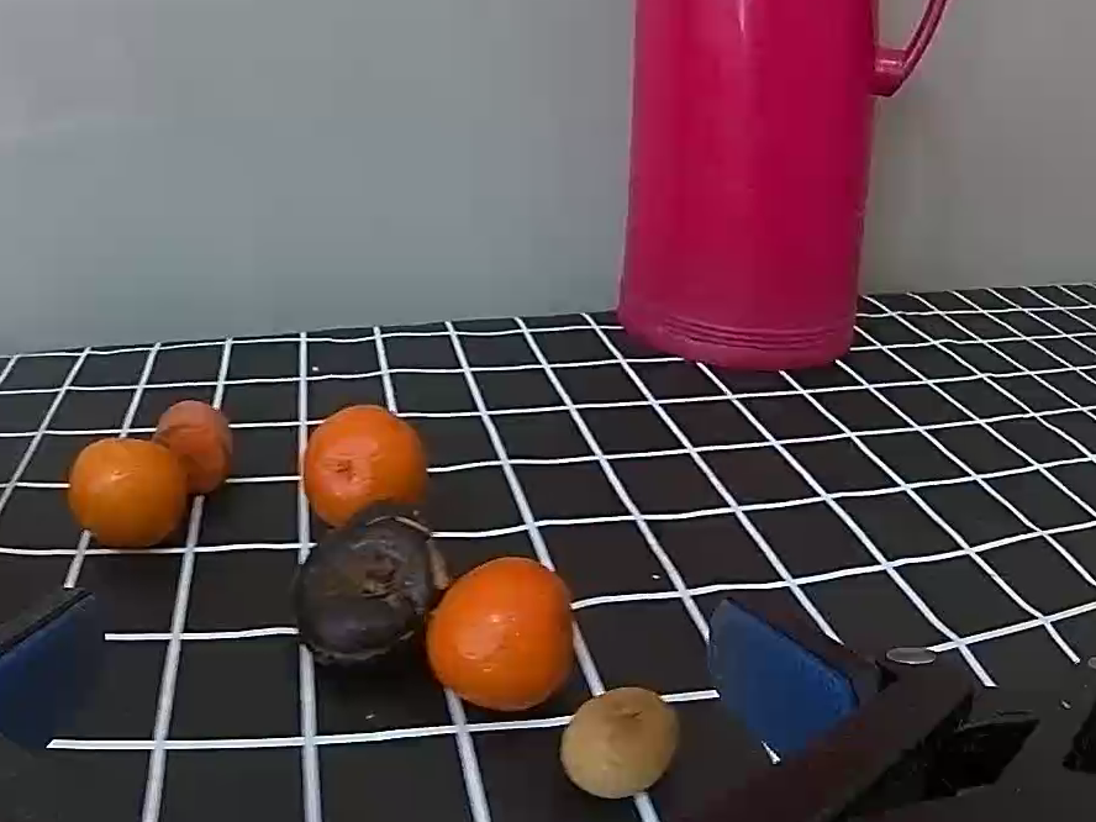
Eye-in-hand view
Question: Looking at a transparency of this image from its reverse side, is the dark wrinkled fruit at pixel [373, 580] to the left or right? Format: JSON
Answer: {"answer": "right"}

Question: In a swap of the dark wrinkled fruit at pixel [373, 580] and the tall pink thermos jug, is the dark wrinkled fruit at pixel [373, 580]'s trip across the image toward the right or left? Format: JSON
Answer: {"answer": "right"}

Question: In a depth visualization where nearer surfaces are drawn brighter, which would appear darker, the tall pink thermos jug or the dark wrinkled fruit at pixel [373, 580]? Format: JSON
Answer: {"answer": "the tall pink thermos jug"}

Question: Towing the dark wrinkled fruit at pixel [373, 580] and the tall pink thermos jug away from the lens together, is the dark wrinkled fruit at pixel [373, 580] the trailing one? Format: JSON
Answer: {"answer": "yes"}

